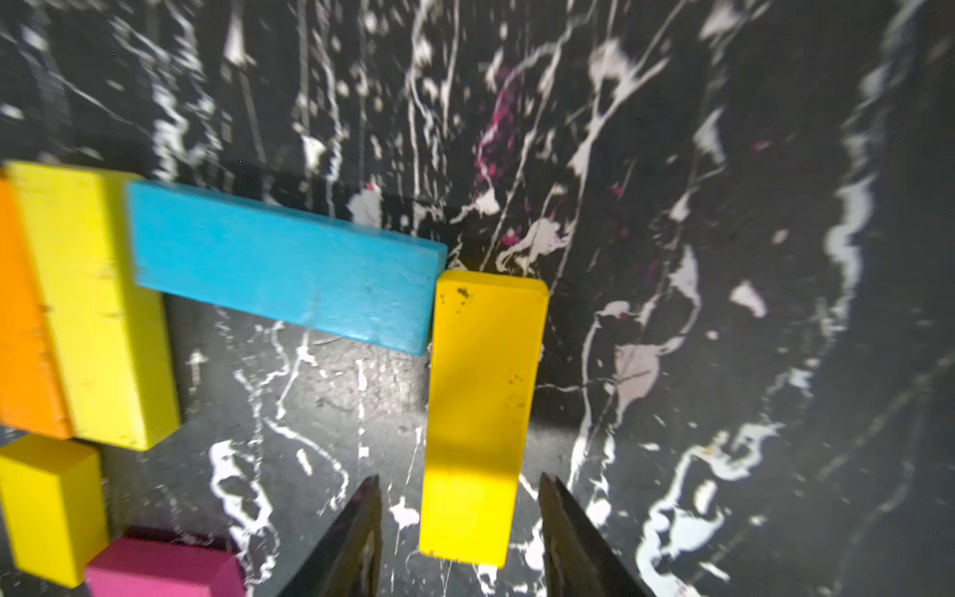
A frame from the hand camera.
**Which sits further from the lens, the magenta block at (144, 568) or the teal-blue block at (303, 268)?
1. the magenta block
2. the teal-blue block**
1

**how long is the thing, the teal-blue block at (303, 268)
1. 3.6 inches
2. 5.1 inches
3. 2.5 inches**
1

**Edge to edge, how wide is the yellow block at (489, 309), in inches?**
1.1 inches

